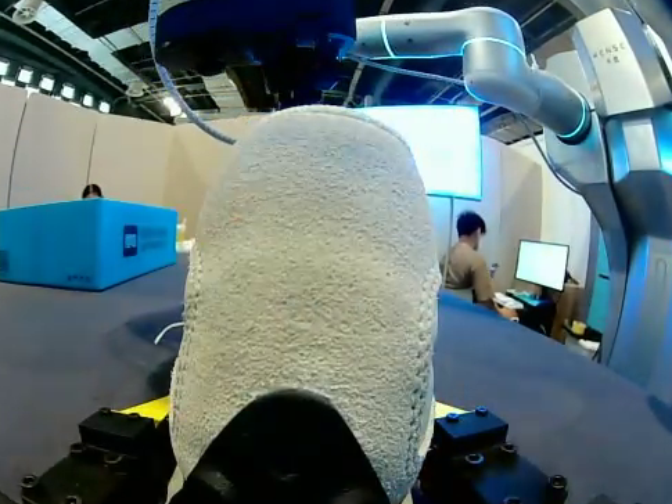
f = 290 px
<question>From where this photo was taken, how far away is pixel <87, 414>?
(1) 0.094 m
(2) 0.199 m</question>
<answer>(1)</answer>
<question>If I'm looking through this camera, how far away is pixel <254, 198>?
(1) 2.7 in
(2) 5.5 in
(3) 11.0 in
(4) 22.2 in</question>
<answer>(1)</answer>
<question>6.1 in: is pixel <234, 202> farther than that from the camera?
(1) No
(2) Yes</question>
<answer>(1)</answer>
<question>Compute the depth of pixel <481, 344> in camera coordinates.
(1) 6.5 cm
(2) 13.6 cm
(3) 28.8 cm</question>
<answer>(3)</answer>
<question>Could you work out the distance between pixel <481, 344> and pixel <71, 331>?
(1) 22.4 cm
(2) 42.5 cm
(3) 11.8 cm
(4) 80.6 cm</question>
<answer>(2)</answer>
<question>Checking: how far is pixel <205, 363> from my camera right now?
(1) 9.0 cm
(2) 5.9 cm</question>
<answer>(2)</answer>
